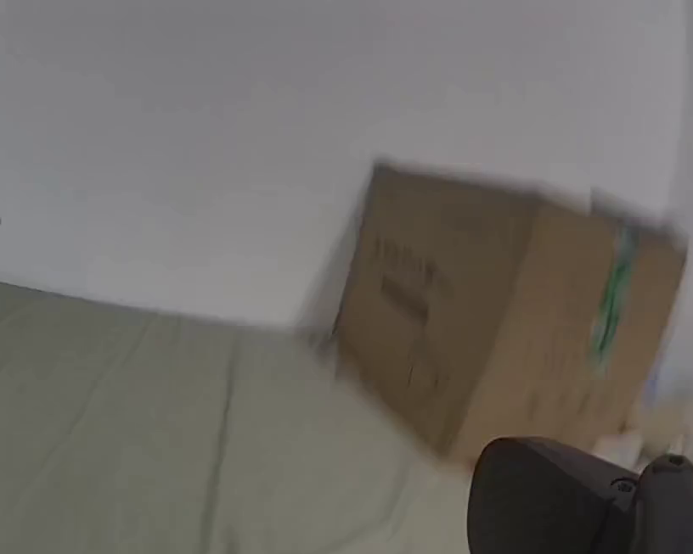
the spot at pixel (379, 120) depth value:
123.5 cm
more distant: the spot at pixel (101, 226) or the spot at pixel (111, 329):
the spot at pixel (101, 226)
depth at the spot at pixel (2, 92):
84.0 cm
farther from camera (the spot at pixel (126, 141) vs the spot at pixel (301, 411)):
the spot at pixel (126, 141)
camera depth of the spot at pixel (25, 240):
96.5 cm
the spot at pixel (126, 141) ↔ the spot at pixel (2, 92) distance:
32.6 cm
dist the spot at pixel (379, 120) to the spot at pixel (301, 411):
78.8 cm
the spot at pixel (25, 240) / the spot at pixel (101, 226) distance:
19.7 cm
